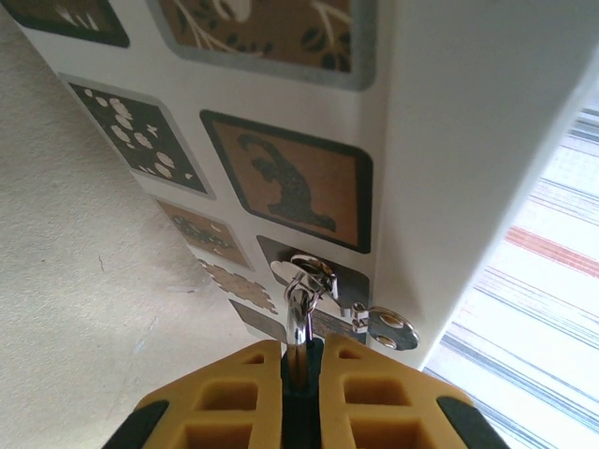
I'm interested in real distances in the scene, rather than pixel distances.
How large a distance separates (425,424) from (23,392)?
139 mm

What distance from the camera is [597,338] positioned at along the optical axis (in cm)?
58.7

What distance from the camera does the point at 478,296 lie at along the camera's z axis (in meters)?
0.66

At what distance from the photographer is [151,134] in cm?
7.5

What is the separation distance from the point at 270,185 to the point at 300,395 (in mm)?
42

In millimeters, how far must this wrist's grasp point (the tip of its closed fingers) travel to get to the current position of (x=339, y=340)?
13

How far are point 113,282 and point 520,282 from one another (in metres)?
0.69

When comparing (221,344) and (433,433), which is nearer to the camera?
(433,433)

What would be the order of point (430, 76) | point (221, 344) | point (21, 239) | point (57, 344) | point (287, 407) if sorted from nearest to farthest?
1. point (430, 76)
2. point (287, 407)
3. point (21, 239)
4. point (57, 344)
5. point (221, 344)

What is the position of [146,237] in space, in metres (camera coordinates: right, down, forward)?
(-0.059, 0.006, 0.143)

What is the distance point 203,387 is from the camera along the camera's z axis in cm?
6.9

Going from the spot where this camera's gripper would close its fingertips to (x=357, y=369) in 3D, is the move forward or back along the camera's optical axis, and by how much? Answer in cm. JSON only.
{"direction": "back", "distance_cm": 2.1}

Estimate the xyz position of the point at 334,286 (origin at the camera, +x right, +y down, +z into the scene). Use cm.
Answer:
(0.9, 1.5, 8.6)

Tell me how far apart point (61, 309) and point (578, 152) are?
0.82 meters

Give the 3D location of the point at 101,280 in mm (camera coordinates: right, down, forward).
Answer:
(-72, 21, 134)

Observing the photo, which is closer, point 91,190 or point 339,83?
point 339,83

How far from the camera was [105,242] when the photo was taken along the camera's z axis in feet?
0.42

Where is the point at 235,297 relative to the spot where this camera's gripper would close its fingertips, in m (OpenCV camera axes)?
(-0.025, -0.004, 0.052)

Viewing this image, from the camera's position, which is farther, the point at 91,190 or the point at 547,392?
the point at 547,392

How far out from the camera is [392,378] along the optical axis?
0.07m

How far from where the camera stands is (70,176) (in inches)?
4.23

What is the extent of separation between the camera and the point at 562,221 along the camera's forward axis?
0.64 m

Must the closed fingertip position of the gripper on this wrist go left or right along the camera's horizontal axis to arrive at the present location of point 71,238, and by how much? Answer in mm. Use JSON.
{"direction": "left", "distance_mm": 73}

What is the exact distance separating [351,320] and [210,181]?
0.05m

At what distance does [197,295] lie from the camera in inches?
7.47

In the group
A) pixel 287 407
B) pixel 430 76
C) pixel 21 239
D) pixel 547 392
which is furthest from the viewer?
pixel 547 392

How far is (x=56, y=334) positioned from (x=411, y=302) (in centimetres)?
12.3
